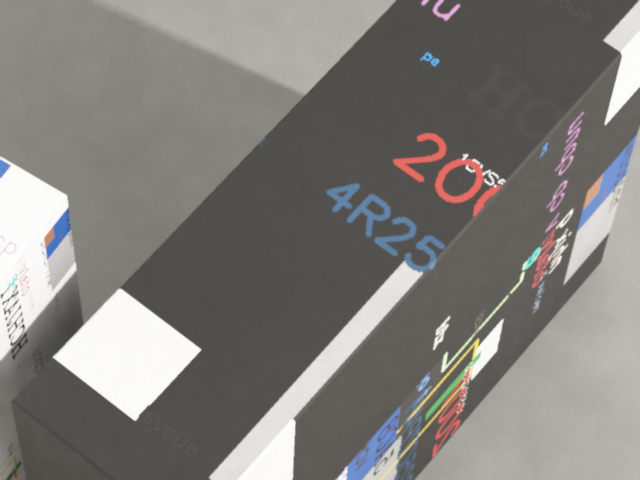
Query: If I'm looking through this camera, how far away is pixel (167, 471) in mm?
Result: 616 mm
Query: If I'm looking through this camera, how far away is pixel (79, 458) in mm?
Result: 620 mm
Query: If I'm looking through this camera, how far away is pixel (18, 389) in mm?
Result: 669 mm
